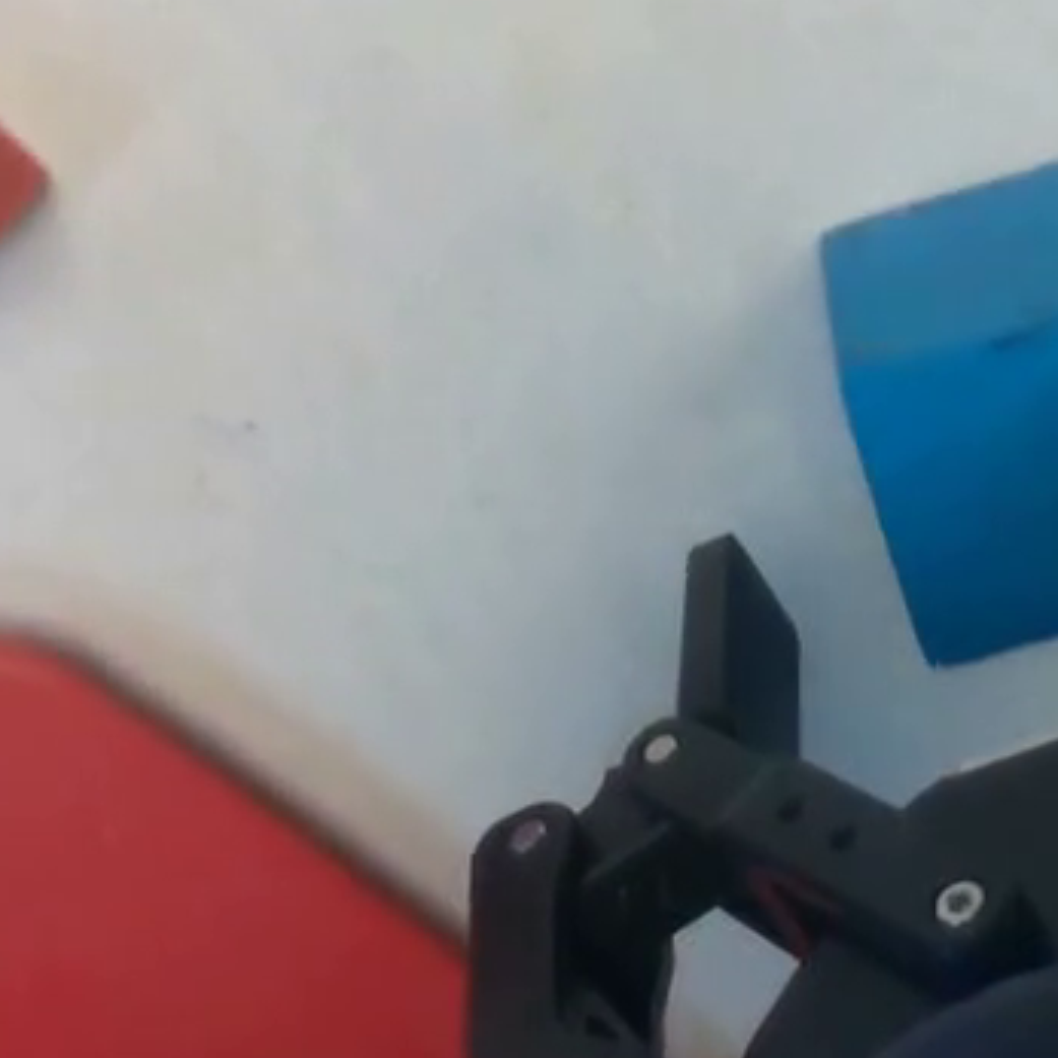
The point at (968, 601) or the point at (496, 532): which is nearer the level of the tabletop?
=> Of the point at (968, 601) and the point at (496, 532), the point at (496, 532) is lower.
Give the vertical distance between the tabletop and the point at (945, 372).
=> Relative to the tabletop, the height of the point at (945, 372) is 53 millimetres.
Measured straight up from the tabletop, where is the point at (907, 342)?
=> Relative to the tabletop, the height of the point at (907, 342) is 49 millimetres.
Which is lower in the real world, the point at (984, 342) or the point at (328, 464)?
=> The one that's lower is the point at (328, 464).
